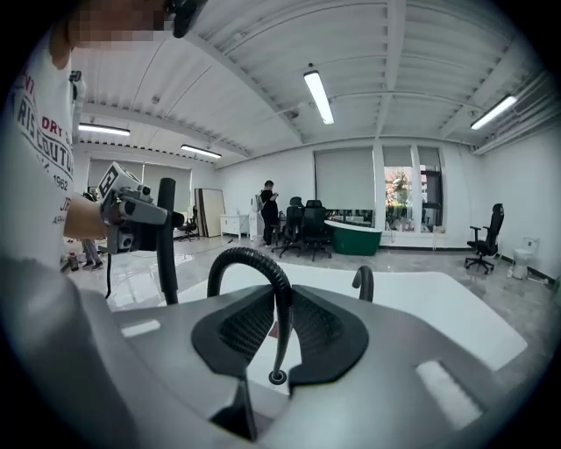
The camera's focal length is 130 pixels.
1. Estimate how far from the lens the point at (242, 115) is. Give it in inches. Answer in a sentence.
The depth of the point at (242, 115) is 85.4 in.
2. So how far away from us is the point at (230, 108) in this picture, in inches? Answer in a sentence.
Along the camera's viewing axis, the point at (230, 108) is 75.1 in out.
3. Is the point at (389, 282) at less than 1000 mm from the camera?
yes
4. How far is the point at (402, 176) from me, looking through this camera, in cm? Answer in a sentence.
Seen from the camera, the point at (402, 176) lies at a depth of 244.2 cm.
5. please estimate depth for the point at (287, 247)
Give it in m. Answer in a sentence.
From the viewpoint of this photo, the point at (287, 247) is 2.741 m away.
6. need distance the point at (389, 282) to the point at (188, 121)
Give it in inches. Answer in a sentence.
The estimated distance from the point at (188, 121) to the point at (389, 282) is 151.7 in.
